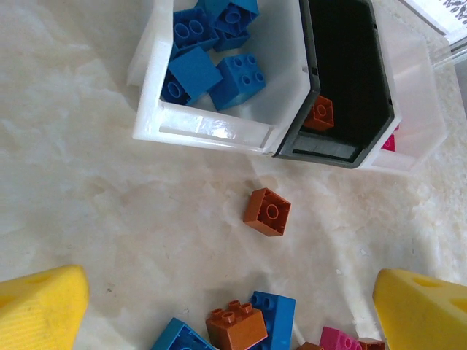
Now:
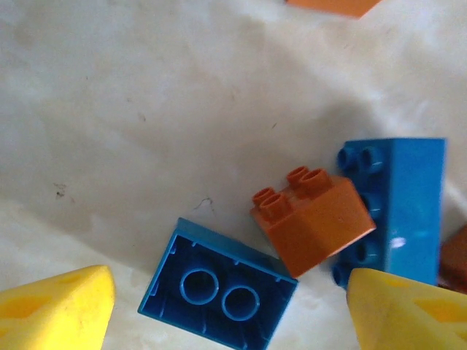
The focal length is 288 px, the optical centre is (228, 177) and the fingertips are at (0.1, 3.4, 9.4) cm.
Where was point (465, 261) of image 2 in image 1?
out of view
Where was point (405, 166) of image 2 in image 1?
[280, 309]
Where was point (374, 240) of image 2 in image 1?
[266, 344]
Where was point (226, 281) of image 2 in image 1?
out of view
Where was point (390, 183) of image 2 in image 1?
[275, 316]
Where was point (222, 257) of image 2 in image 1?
[200, 342]
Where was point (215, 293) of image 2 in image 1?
out of view
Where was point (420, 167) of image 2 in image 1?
[286, 311]
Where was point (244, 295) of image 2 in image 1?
out of view
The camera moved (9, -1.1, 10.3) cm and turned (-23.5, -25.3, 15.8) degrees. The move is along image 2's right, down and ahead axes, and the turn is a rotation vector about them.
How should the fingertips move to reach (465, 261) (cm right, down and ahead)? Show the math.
In image 1: out of view, so can't triangulate
Depth by eye ≈ 11.3 cm
Right of the camera = (x - centre x) × depth / focal length = (465 - 228) × 11.3 / 288 = 9.3 cm
Down from the camera = (y - centre y) × depth / focal length = (261 - 177) × 11.3 / 288 = 3.3 cm
Offset = (right, down, depth) - fingertips = (9.3, 3.3, 11.3) - (0.1, 3.4, 9.4) = (9.2, -0.1, 1.9) cm
Between the fingers? no
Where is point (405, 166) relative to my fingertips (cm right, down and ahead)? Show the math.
In image 1: (280, 309)
Lens distortion: too large to triangulate
Depth by eye ≈ 9.2 cm
Right of the camera = (x - centre x) × depth / focal length = (405 - 228) × 9.2 / 288 = 5.7 cm
Down from the camera = (y - centre y) × depth / focal length = (166 - 177) × 9.2 / 288 = -0.4 cm
Offset = (right, down, depth) - fingertips = (5.7, -0.4, 9.2) - (0.1, 3.4, 9.4) = (5.6, -3.8, -0.2) cm
Between the fingers? no
